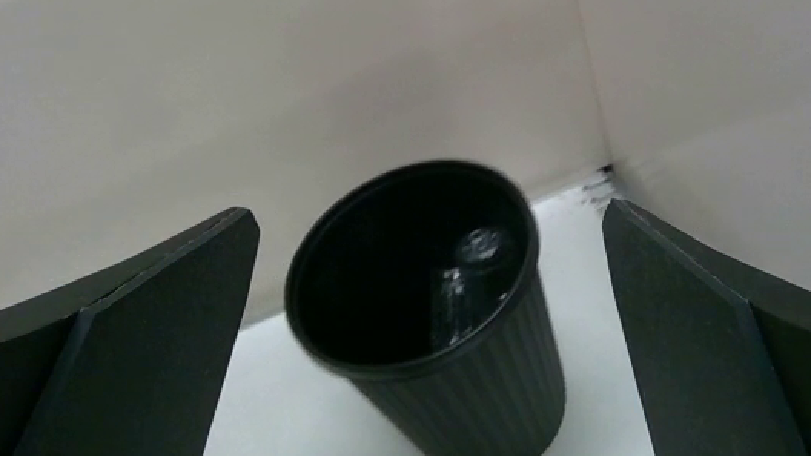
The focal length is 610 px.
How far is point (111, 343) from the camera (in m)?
0.09
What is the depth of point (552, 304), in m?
0.77
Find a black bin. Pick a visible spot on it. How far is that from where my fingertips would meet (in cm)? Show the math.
Where the fingertips would meet: pixel (428, 216), depth ≈ 14.9 cm
Black bin: pixel (479, 401), depth ≈ 51.7 cm
Forward = object depth − fingertip depth = 51.7 − 14.9 = 36.8 cm
Right of the fingertips ≈ 3.1 cm
Down from the fingertips ≈ 20.6 cm
Total distance = √(forward² + right² + down²) = √(36.8² + 3.1² + 20.6²) = 42.3 cm
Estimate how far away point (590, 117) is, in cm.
88.6
